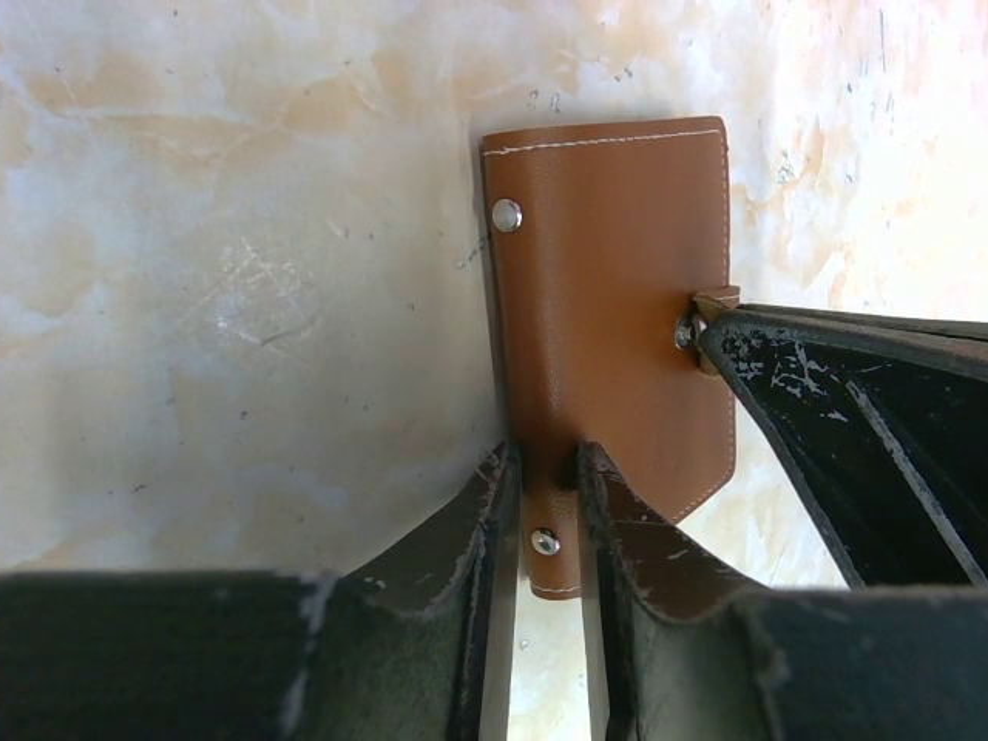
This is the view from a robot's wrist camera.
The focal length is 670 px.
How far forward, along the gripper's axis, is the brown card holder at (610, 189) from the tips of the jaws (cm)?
4.6
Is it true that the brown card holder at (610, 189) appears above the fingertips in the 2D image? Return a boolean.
true
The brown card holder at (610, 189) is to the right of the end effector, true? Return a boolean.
true
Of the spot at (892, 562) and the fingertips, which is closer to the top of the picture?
the fingertips
